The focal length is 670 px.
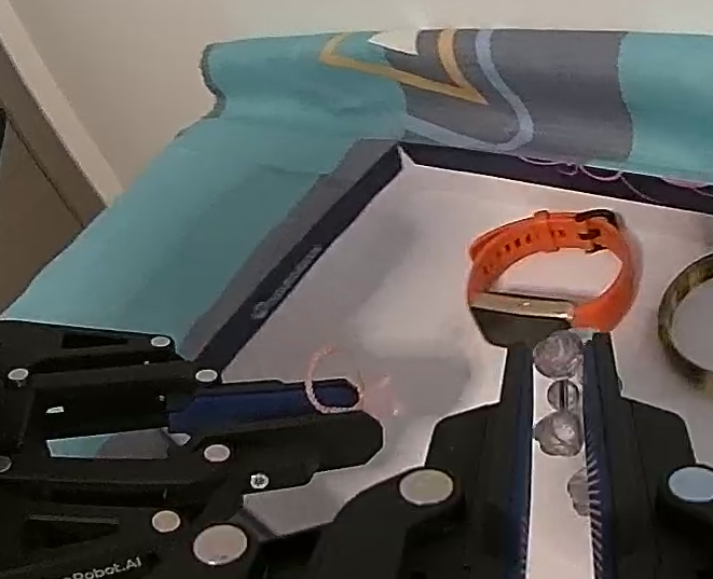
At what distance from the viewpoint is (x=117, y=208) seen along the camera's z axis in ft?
1.74

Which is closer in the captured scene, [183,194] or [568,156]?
[568,156]

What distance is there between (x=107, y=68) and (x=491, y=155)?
0.85m

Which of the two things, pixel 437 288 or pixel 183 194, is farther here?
pixel 183 194

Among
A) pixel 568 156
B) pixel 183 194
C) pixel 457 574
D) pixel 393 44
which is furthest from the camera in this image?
pixel 183 194

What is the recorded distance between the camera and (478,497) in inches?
3.16

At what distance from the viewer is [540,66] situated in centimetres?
32.5

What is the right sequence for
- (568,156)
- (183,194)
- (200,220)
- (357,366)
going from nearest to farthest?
1. (357,366)
2. (568,156)
3. (200,220)
4. (183,194)

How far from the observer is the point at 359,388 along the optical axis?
0.21 meters

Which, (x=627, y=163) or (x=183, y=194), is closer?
(x=627, y=163)

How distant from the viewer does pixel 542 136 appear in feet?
1.18

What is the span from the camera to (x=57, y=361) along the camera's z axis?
0.675 feet

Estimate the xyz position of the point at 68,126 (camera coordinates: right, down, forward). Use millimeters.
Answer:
(-669, -329, 1368)

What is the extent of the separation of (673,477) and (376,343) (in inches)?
8.60

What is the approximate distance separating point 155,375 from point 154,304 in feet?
0.69

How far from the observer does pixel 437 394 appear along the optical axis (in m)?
0.25

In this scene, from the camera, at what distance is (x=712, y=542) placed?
0.06m

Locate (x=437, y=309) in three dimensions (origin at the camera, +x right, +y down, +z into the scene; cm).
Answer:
(3.5, 0.9, 28.4)

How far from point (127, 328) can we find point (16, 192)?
1147 millimetres

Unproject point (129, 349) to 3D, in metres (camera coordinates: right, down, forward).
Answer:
(-0.078, 0.022, 0.216)

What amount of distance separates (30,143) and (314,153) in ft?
3.80

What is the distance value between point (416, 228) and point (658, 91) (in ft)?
0.45

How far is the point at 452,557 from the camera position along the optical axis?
0.07 metres
